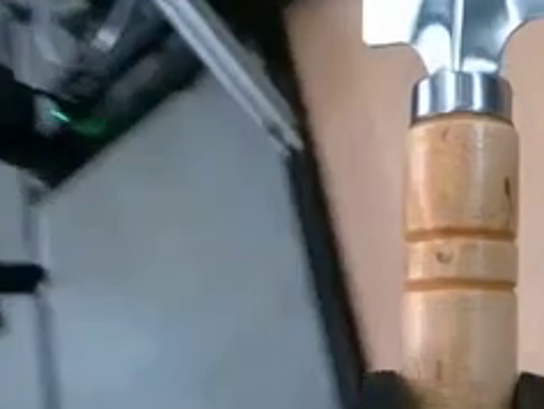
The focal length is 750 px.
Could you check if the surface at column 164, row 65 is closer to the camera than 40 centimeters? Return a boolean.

false

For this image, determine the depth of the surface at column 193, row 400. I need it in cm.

153.3 centimeters

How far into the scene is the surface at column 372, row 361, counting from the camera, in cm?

43.7 centimeters

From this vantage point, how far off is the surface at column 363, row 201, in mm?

467 millimeters

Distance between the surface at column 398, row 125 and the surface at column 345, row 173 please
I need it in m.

0.048 meters

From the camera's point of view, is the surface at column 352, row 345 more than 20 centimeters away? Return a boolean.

true

